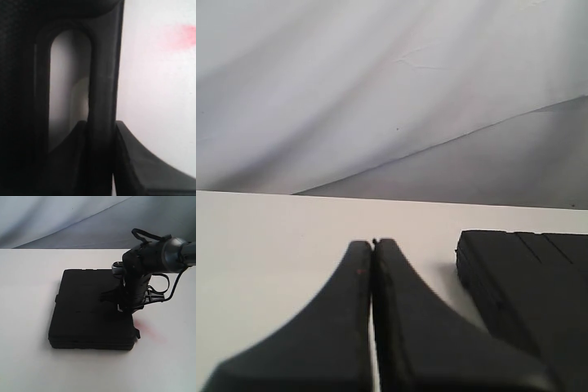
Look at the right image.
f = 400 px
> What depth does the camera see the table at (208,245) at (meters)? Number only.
0.527
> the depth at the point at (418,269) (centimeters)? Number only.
53.3
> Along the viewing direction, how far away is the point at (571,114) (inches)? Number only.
38.8
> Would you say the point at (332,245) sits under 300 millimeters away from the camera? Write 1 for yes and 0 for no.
0
